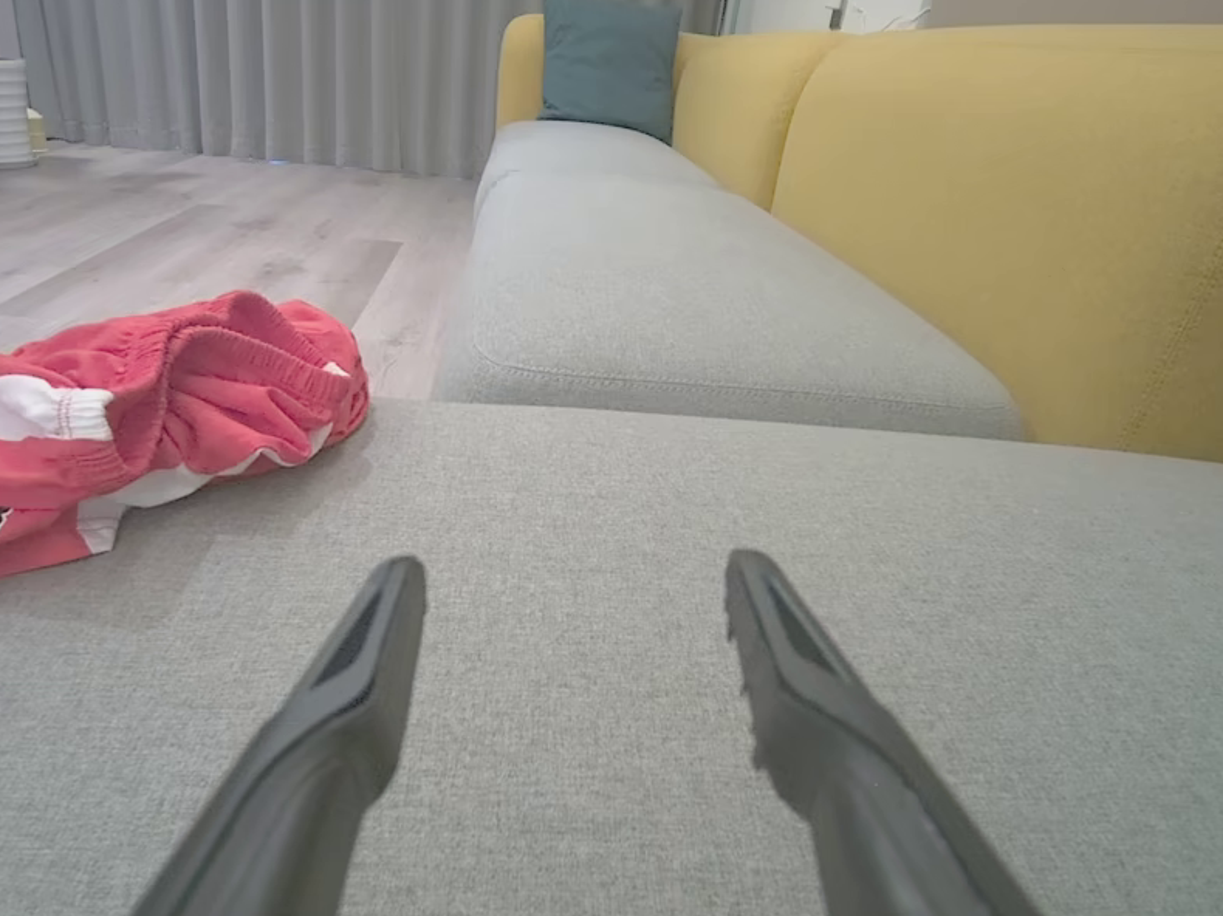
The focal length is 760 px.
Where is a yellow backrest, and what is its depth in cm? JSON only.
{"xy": [1127, 231], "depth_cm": 65.7}
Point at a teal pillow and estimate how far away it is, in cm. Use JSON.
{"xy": [610, 59], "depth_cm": 250.1}
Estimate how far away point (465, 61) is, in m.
3.313
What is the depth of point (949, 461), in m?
0.463
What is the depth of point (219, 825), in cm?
6.5
